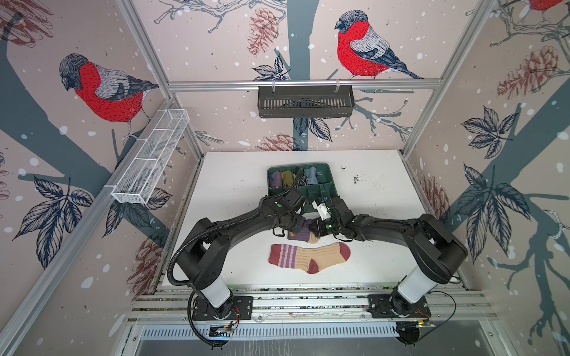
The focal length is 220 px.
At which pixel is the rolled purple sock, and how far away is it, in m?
(277, 178), 1.023 m
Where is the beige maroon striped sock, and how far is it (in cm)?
(311, 260), 84.1 cm
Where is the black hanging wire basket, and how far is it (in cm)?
(298, 103), 107.4 cm
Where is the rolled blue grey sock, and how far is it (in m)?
(312, 179), 1.021 m
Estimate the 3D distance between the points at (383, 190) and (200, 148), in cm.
101.6
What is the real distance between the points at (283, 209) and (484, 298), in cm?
79.8
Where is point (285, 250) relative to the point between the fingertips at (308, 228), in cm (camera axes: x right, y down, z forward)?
-9.6, 8.1, -3.4
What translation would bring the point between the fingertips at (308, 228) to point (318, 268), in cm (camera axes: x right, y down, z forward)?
3.1, 13.3, -7.8
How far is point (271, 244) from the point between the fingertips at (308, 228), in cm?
16.8
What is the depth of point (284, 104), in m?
1.065
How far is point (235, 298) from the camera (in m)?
0.756
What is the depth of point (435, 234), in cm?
48.8
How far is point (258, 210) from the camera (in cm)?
59.7
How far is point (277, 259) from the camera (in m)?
0.845
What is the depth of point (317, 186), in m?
1.011
